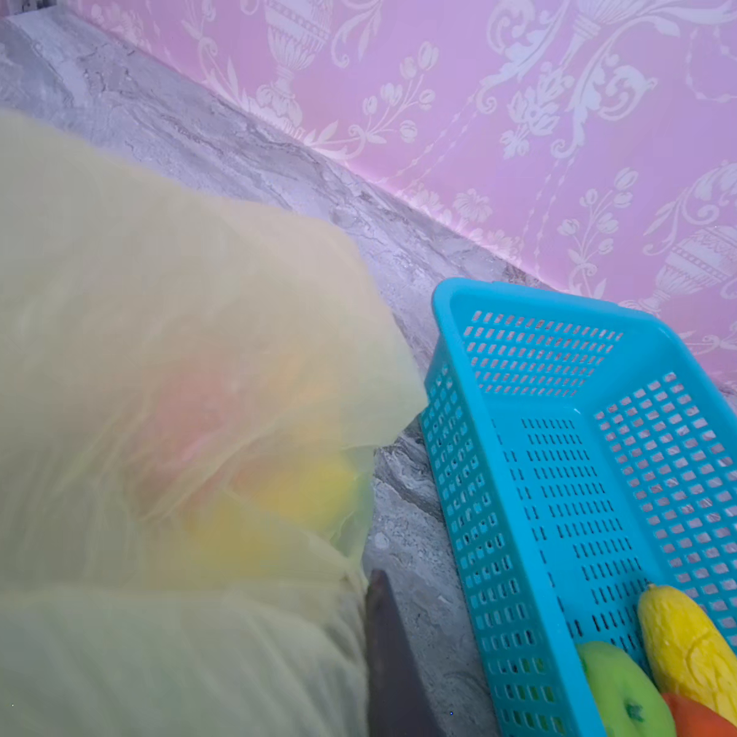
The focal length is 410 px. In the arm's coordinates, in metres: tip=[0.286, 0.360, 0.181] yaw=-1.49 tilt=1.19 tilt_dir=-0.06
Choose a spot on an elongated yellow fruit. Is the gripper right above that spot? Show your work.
Elongated yellow fruit: pixel (691, 656)
Going straight down, the gripper lands at: (247, 670)
Offset right in the picture ≈ 0.281 m
Offset up in the picture ≈ 0.010 m
Picture right, in the arm's axes = (cos(yaw), sin(yaw)) = (cos(-1.49), sin(-1.49)) = (0.081, -0.997)
Picture up, in the arm's axes = (-sin(yaw), cos(yaw)) = (0.997, 0.081)
Move = offset right × picture right + offset up × picture up = 0.281 × (0.081, -0.997) + 0.010 × (0.997, 0.081) = (0.033, -0.279) m
Goal = tip + move = (0.286, 0.360) + (0.033, -0.279) = (0.319, 0.081) m
Length of the move = √(0.033² + (-0.279)²) = 0.281 m
Lined up (within 0.02 m)? 0.281 ≥ 0.02, so no
